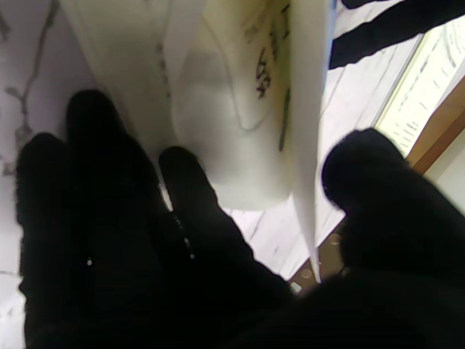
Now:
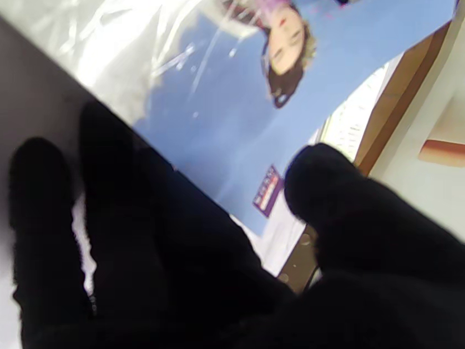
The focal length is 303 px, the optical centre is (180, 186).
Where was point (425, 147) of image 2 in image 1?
out of view
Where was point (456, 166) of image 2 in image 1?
out of view
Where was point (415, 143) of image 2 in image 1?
out of view
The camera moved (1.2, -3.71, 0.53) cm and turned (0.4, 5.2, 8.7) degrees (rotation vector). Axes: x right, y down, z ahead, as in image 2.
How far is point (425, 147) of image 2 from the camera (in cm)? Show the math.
Match in image 1: out of view, so can't triangulate
Depth by eye ≈ 55.5 cm
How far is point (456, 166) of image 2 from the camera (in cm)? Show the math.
Match in image 1: out of view, so can't triangulate
Depth by eye ≈ 51.5 cm
